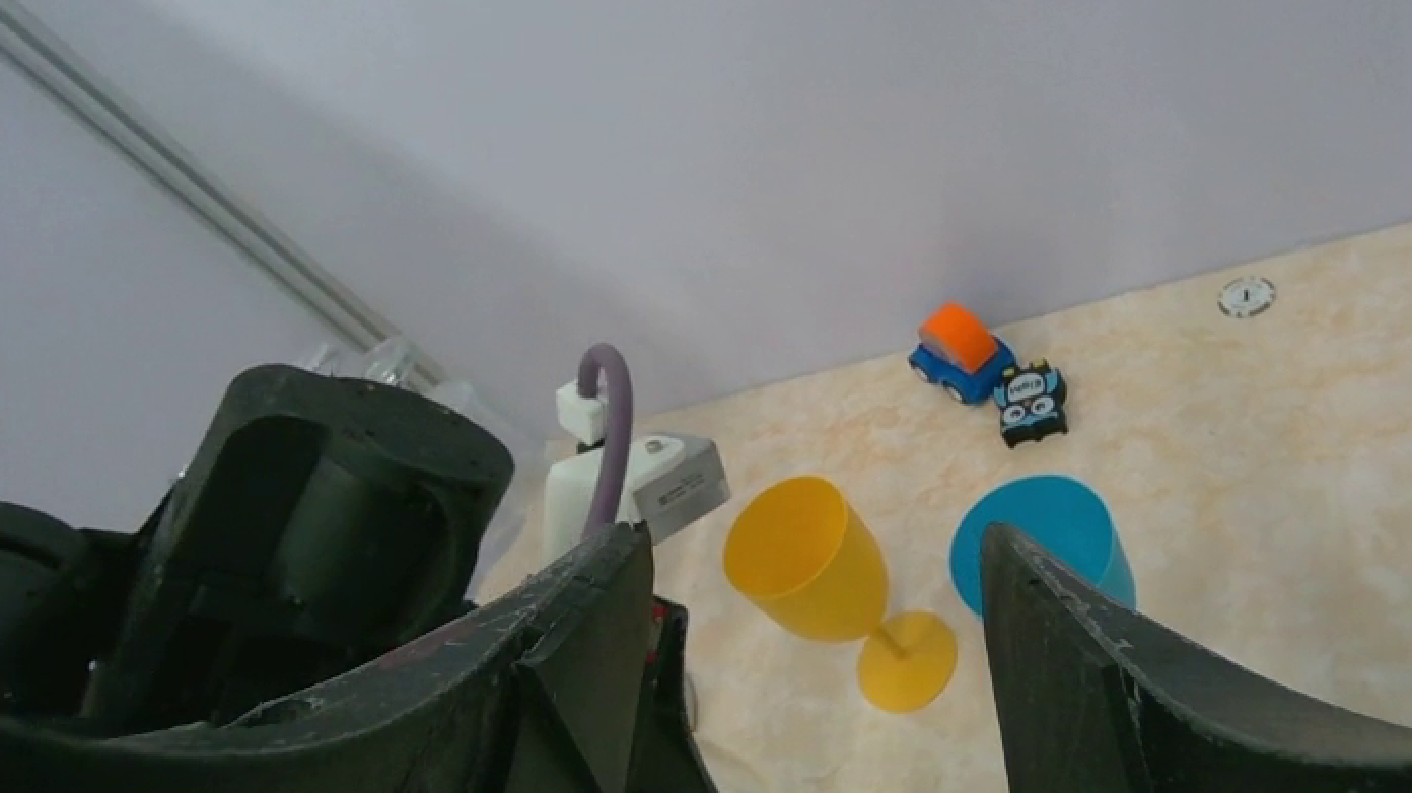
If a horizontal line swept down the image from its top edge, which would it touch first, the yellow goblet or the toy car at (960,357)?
The toy car.
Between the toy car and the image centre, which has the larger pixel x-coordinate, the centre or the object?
The object.
